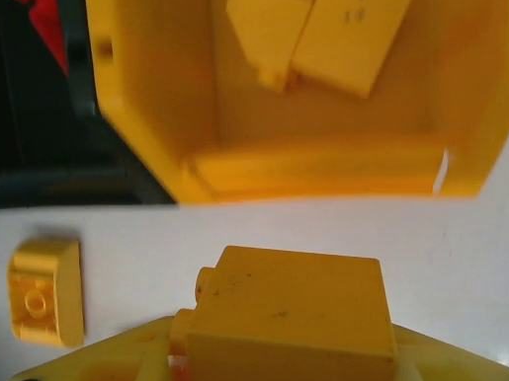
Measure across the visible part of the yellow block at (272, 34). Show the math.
Physical size ≈ 2.6 cm
Endpoints: (232, 23), (297, 42)
Size in pixels = sqrt((297 - 232)^2 + (42 - 23)^2) = 68 px
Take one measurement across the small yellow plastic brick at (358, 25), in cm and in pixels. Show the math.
Physical size ≈ 3.1 cm
Endpoints: (313, 8), (392, 39)
Size in pixels = sqrt((392 - 313)^2 + (39 - 8)^2) = 85 px
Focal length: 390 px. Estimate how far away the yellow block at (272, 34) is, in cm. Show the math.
Distance from the camera = focal length * physical size / size in pixels = 390 * 2.6 / 68 = 14.9 cm
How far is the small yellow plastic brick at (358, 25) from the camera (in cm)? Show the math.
Distance from the camera = focal length * physical size / size in pixels = 390 * 3.1 / 85 = 14.2 cm
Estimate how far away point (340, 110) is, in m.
0.176
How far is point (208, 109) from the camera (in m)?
0.175
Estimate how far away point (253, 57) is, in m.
0.149
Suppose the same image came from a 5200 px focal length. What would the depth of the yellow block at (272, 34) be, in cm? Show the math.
Distance from the camera = focal length * physical size / size in pixels = 5200 * 2.6 / 68 = 198.8 cm
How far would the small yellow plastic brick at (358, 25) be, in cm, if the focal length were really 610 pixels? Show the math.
Distance from the camera = focal length * physical size / size in pixels = 610 * 3.1 / 85 = 22.2 cm
